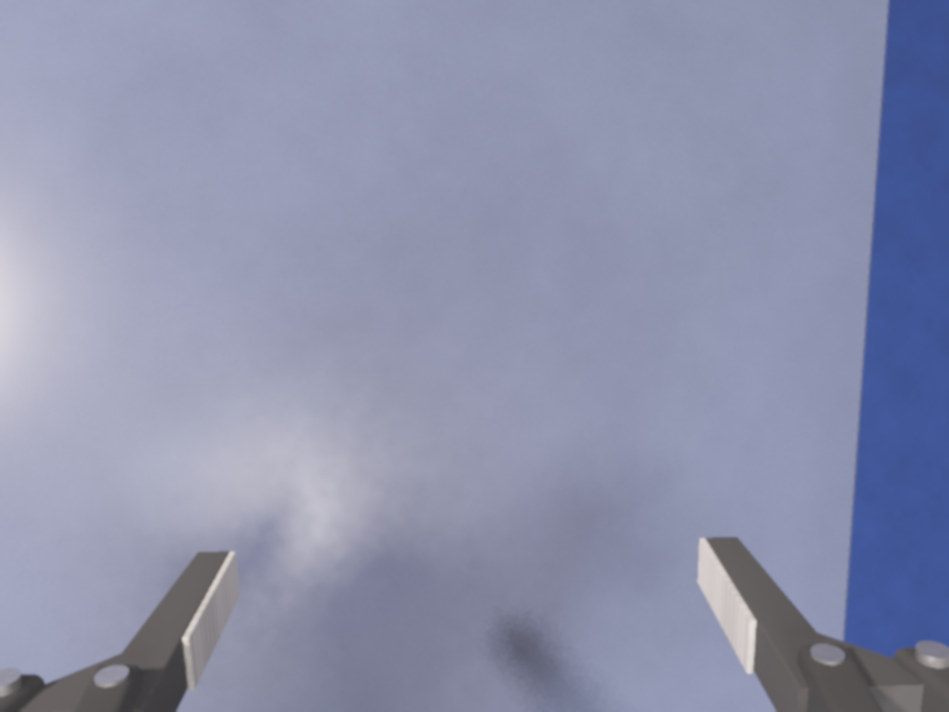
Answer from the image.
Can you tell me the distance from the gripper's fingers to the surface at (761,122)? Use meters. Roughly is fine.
around 0.21 meters

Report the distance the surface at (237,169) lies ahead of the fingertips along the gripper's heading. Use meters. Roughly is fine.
around 0.13 meters

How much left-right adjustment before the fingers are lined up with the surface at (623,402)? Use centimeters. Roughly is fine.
right: 5 centimeters

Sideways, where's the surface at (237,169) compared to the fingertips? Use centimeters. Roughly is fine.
left: 7 centimeters

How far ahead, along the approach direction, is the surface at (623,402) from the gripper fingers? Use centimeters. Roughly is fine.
around 12 centimeters

